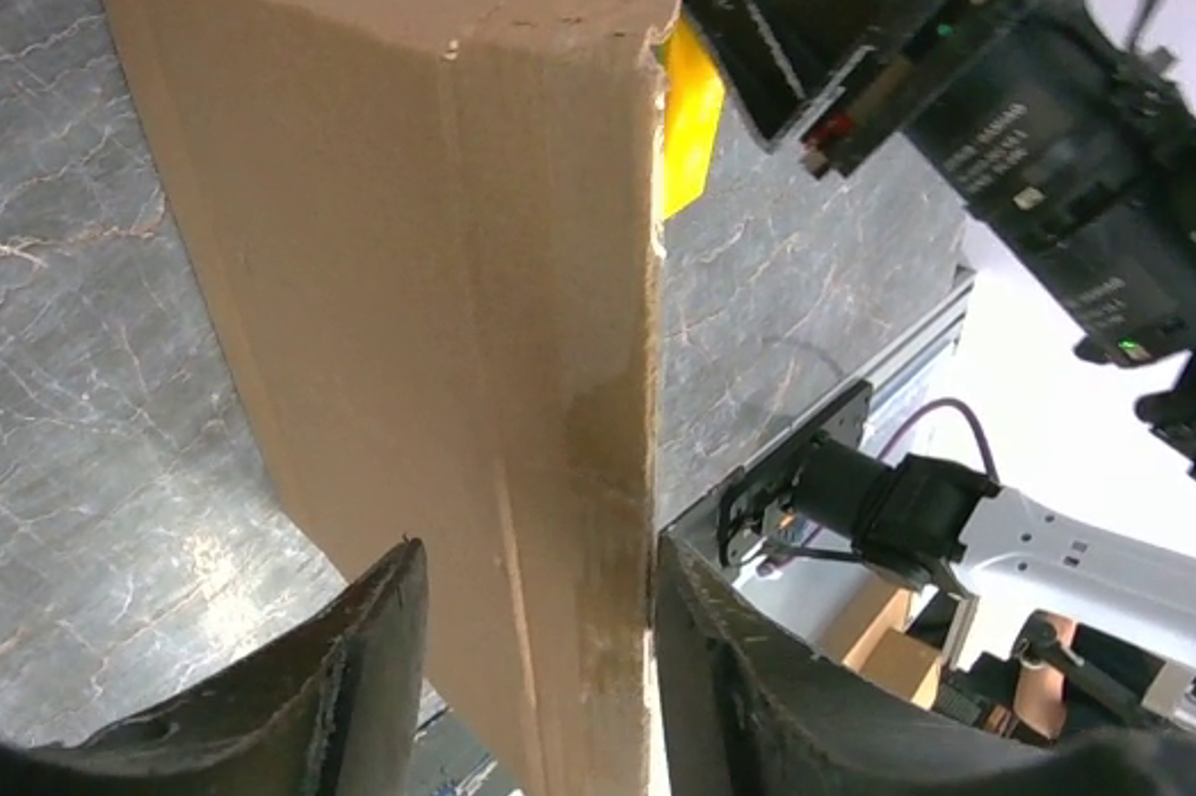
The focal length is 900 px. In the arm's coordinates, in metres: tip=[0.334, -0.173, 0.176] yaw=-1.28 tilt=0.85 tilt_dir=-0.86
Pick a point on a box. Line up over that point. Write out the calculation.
Box: pixel (402, 135)
Where the gripper would land: (105, 291)
Offset right in the image ≈ 0.007 m
Offset up in the image ≈ 0.062 m
Image right, in the arm's axes = (cos(yaw), sin(yaw)) = (cos(-1.28), sin(-1.28)) = (0.287, -0.958)
Image up, in the arm's axes = (-sin(yaw), cos(yaw)) = (0.958, 0.287)
Move = offset right * image right + offset up * image up = 0.007 * (0.287, -0.958) + 0.062 * (0.958, 0.287) = (0.061, 0.011) m
Target = tip + move = (0.334, -0.173) + (0.061, 0.011) = (0.395, -0.162) m
Distance to move = sqrt(0.061^2 + 0.011^2) = 0.062 m
Lined up already (within 0.02 m)? 0.062 >= 0.02, so no
